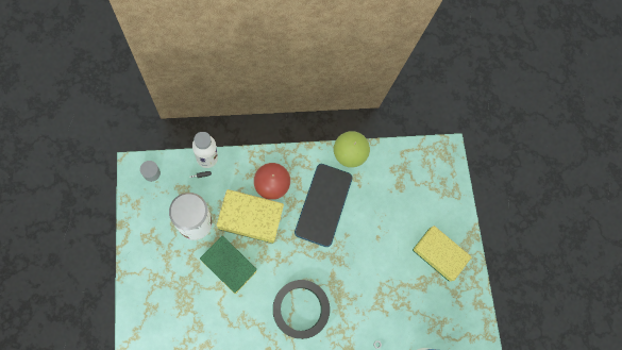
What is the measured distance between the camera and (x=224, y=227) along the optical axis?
39.05 inches

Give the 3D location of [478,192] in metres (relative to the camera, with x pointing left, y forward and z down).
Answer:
(-0.553, 1.789, 0.056)

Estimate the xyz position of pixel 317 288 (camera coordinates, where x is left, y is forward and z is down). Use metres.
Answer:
(-0.011, 0.997, 0.210)

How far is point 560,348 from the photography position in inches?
66.20

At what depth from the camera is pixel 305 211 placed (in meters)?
1.049

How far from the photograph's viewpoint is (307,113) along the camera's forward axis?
179.8 cm

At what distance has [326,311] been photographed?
98.8cm

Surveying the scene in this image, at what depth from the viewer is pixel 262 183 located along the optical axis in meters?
1.002

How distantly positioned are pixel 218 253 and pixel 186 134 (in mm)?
832

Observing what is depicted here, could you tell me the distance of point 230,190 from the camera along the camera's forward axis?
1.011 metres

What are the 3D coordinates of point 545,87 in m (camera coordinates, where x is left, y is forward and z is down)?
(-0.833, 1.921, -0.310)

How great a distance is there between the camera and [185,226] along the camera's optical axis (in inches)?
35.57

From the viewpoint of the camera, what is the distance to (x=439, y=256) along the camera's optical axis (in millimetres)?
1035
